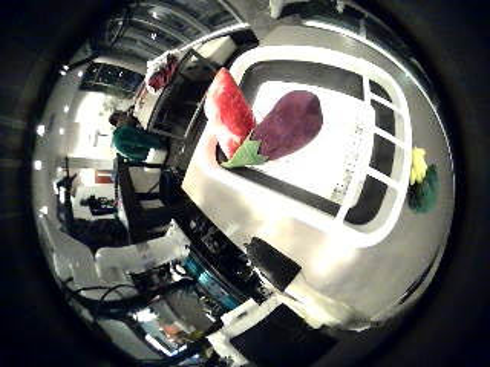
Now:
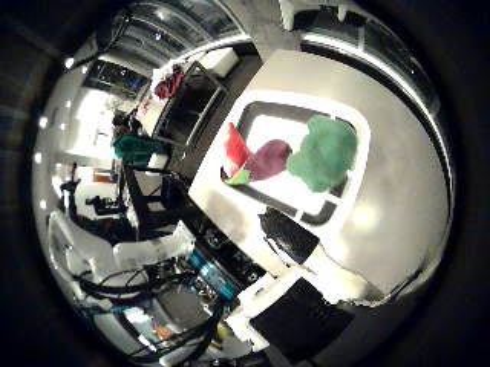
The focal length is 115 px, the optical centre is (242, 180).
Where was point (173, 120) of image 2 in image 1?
[173, 114]
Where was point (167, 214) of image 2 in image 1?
[161, 212]
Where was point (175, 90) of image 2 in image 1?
[169, 80]
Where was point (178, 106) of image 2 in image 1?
[176, 99]
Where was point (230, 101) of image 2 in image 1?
hidden
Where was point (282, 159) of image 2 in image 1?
[313, 115]
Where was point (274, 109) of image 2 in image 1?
[286, 70]
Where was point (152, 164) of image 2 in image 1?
[150, 159]
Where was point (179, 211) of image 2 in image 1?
[178, 208]
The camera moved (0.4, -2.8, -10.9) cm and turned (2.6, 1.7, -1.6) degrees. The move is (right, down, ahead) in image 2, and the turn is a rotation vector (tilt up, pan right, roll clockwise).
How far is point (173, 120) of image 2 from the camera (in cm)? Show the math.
Match in image 1: (173, 114)
Lens distortion: too large to triangulate
Estimated depth ≈ 186.3 cm
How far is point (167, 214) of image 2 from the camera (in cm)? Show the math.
Match in image 1: (161, 212)
Lens distortion: too large to triangulate
Estimated depth ≈ 63.0 cm
